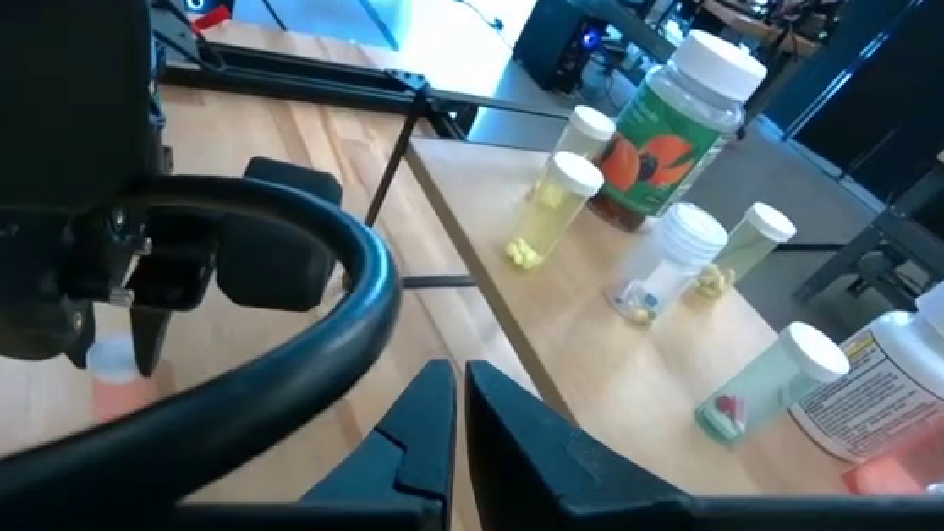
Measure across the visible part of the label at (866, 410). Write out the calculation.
Actual size: about 5.4 cm
Edge pixels: (830, 452), (901, 370)
Size in the image = sqrt((901 - 830)^2 + (452 - 370)^2) = 108 px
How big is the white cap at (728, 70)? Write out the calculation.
Actual size: about 4.9 cm
Edge pixels: (682, 44), (757, 87)
Size in the image = sqrt((757 - 682)^2 + (87 - 44)^2) = 86 px
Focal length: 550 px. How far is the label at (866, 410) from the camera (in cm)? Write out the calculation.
Distance = focal length * actual size / size in the image = 550 * 5.4 / 108 = 27.5 cm
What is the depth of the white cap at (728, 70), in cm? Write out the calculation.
Distance = focal length * actual size / size in the image = 550 * 4.9 / 86 = 31.3 cm
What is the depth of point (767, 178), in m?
3.742
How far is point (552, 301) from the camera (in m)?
0.283
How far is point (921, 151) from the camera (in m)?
3.820
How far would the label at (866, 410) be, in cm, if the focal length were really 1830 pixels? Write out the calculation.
Distance = focal length * actual size / size in the image = 1830 * 5.4 / 108 = 91.5 cm
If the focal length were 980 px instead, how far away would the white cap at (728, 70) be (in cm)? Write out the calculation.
Distance = focal length * actual size / size in the image = 980 * 4.9 / 86 = 55.8 cm
